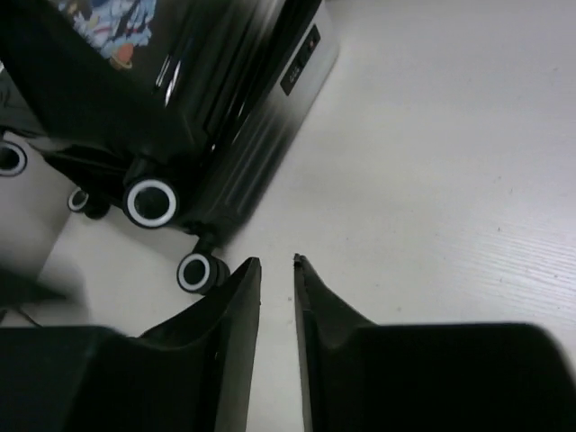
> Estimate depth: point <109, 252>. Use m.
~0.610 metres.
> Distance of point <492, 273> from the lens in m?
~0.348 metres.
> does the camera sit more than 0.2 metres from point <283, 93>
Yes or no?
Yes.
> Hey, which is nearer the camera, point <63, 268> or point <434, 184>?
Point <434, 184>.
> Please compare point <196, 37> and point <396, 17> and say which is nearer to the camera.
Point <196, 37>.
